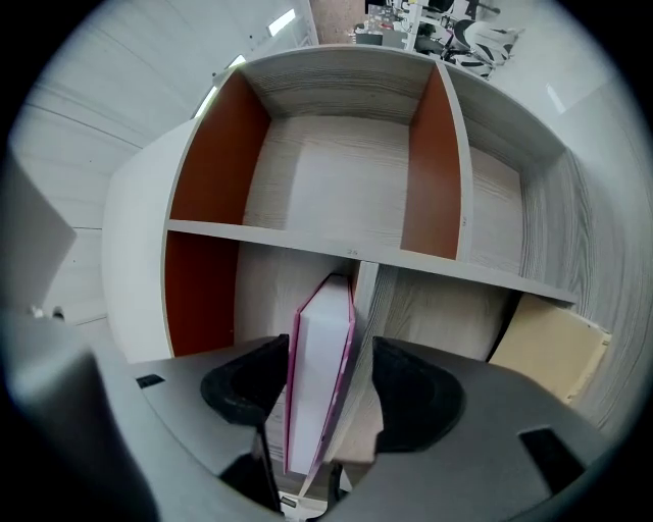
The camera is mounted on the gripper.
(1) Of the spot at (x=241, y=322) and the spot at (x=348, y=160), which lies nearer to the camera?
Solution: The spot at (x=348, y=160) is the nearer one.
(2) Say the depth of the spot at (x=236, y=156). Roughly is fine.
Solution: About 20 cm from the camera.
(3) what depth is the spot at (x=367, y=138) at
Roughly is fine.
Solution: Roughly 21 cm.
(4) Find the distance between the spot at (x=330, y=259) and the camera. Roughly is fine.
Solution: It's 23 cm away.
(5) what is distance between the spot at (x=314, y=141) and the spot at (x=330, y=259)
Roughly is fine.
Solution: About 21 cm.
